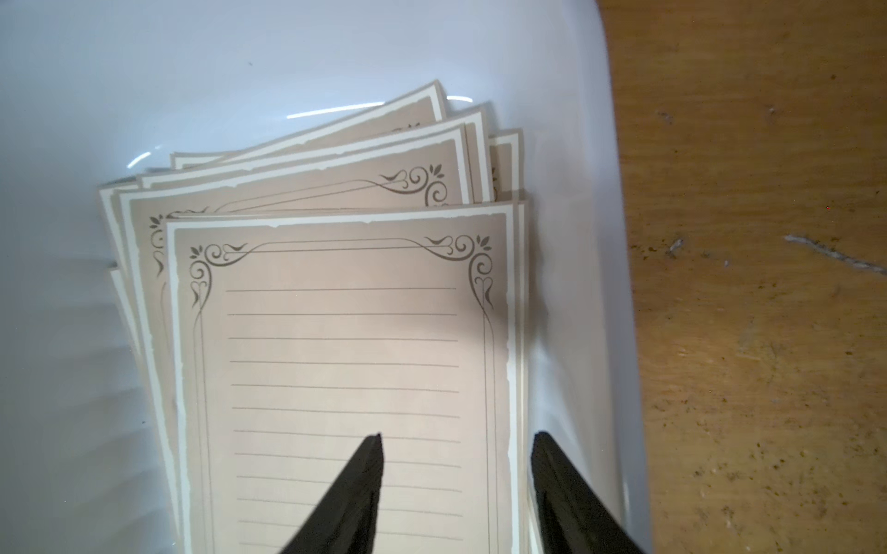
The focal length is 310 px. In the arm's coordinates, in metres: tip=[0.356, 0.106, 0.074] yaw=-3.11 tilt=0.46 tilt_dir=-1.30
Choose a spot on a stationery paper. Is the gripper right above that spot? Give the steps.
Stationery paper: pixel (343, 360)
Where the gripper would land: (464, 383)
Error right in the picture ≈ -0.063 m
Error up in the picture ≈ 0.009 m
Picture right, in the arm's axes = (cos(yaw), sin(yaw)) = (cos(-3.11), sin(-3.11)) = (-1.000, -0.032)
Picture up, in the arm's axes = (-sin(yaw), cos(yaw)) = (0.032, -1.000)
Move = error right × picture right + error up × picture up = -0.063 × (-1.000, -0.032) + 0.009 × (0.032, -1.000) = (0.063, -0.007) m
New position = tip + move = (0.356, 0.106) + (0.063, -0.007) = (0.419, 0.099) m
Distance to move = √(0.063² + (-0.007)²) = 0.063 m
Lined up (within 0.02 m)? 0.063 ≥ 0.02, so no
